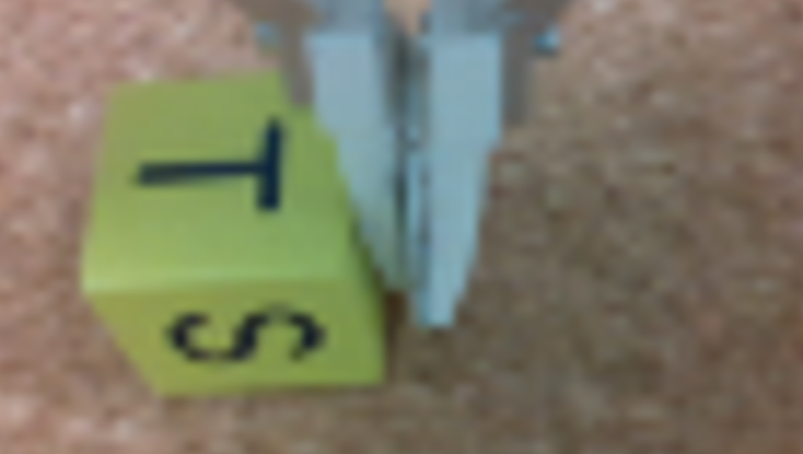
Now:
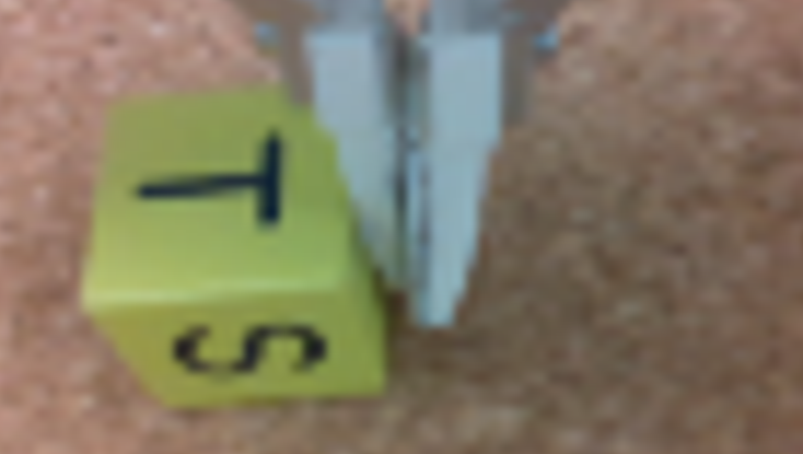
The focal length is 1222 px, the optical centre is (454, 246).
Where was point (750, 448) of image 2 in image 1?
[242, 422]
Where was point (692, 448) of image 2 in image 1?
[189, 425]
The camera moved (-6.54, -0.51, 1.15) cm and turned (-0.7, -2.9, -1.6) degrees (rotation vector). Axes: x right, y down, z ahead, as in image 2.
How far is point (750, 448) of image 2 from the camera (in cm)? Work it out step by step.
Match in image 1: (242, 422)
Lens distortion: small
Without the rotation = (242, 422) rotated by (0.7, 2.9, 1.6) degrees = (301, 400)
Disparity in x = 301 − 750 = -449 px
Pixels from centre = 301 − 454 = -153 px
Depth = (focal length × move right − pixels from centre × move ahead) / disparity = (1222 × (-6.54) − (-153) × 1.15) / (-449) = (-7991.88 − (-175.95)) / (-449) = -7815.93 / (-449) = 17.4 cm
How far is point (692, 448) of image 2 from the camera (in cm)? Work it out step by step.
Match in image 1: (189, 425)
Lens distortion: small
Without the rotation = (189, 425) rotated by (0.7, 2.9, 1.6) degrees = (249, 402)
Disparity in x = 249 − 692 = -443 px
Pixels from centre = 249 − 454 = -205 px
Depth = (focal length × move right − pixels from centre × move ahead) / disparity = (1222 × (-6.54) − (-205) × 1.15) / (-443) = (-7991.88 − (-235.75)) / (-443) = -7756.13 / (-443) = 17.5 cm
